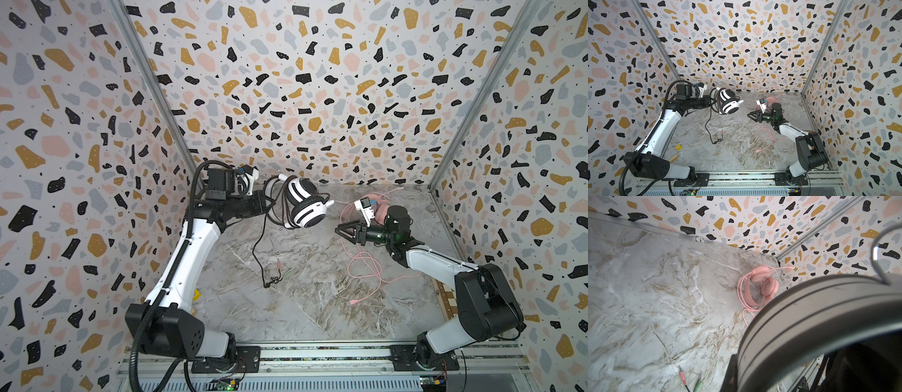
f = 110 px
1. Depth of the pink headset at 757,288 from the viewer?
Approximately 60.8 cm
2. The spot at pixel 613,244 — depth?
Approximately 29.8 cm
3. How far from the pink headset at 757,288 is the spot at pixel 613,244?
Approximately 53.6 cm
4. how far away is the spot at pixel 627,379 from the camera in this shot
Approximately 24.5 cm
